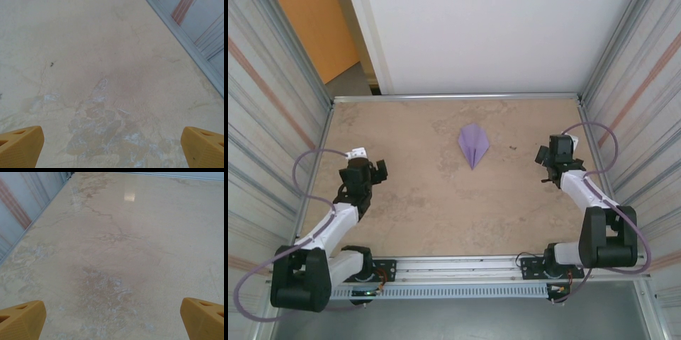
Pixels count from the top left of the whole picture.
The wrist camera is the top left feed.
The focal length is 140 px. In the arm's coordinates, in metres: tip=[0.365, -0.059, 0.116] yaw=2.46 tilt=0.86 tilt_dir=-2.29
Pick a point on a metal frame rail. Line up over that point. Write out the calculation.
Metal frame rail: pixel (185, 42)
Spot straight below the gripper: (109, 136)
Gap right in the image: about 0.143 m
Gap up in the image: about 0.166 m
Image right, in the arm's axes = (cos(yaw), sin(yaw)) = (cos(2.46), sin(2.46)) = (-0.777, 0.630)
Image up, in the arm's axes = (-sin(yaw), cos(yaw)) = (-0.630, -0.777)
Move = gap right * image right + gap up * image up = 0.143 * (-0.777, 0.630) + 0.166 * (-0.630, -0.777) = (-0.216, -0.039) m
Target = tip + move = (0.365, -0.059) + (-0.216, -0.039) = (0.149, -0.098) m
Length of the move = sqrt((-0.216)^2 + (-0.039)^2) = 0.219 m
Already lined up (within 0.02 m)? 0.219 >= 0.02, so no
